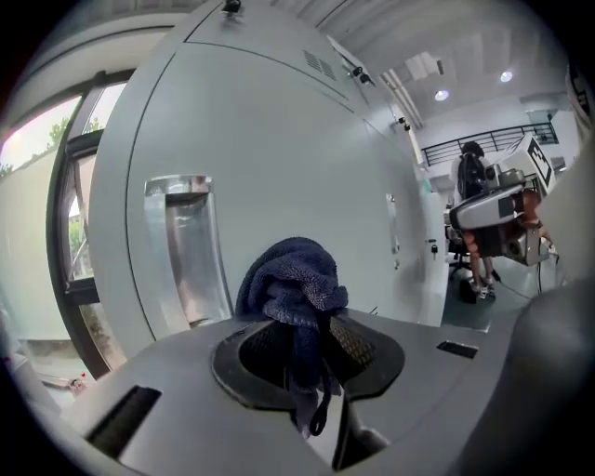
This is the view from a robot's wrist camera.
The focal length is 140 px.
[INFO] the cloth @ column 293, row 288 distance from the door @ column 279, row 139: 12.1 cm
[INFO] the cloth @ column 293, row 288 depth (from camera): 8.9 cm
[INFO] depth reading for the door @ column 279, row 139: 10.7 cm
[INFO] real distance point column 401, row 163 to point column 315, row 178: 35.4 cm
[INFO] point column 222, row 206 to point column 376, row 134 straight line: 31.8 cm
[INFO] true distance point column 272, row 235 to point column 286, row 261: 2.3 cm
